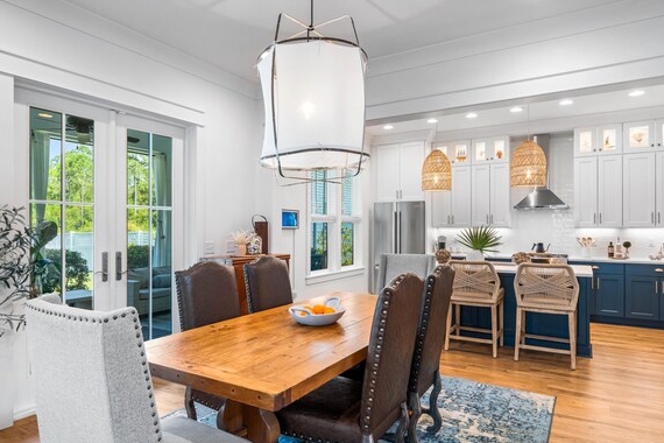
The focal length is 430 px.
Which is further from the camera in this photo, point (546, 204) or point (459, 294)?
point (546, 204)

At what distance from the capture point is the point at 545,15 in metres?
3.20

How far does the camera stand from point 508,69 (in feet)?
11.3

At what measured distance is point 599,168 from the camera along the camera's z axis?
5836 millimetres

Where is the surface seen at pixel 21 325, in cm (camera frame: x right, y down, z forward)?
(-202, 68, 280)

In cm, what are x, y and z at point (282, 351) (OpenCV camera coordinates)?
(-22, 57, 188)

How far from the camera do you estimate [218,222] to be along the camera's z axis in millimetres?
4289

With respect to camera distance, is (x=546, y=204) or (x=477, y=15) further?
(x=546, y=204)

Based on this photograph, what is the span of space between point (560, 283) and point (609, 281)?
2245 millimetres

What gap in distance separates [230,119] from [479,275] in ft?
9.71

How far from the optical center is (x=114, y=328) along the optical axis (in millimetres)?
1093

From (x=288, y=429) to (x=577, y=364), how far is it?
10.6 ft

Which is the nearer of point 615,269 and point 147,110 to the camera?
point 147,110

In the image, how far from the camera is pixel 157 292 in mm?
3867

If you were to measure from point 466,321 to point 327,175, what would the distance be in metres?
2.63

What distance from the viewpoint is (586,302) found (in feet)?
13.4

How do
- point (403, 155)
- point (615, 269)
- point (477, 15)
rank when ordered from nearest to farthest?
point (477, 15), point (615, 269), point (403, 155)

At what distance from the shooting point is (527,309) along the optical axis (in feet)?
13.1

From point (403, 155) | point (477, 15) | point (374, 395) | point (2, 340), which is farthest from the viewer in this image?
point (403, 155)

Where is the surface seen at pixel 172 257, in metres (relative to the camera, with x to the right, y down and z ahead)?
(-1.48, 0.33, 4.00)

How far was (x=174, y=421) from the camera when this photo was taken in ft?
5.69

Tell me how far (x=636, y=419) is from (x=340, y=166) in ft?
8.36

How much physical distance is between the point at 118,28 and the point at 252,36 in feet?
3.37
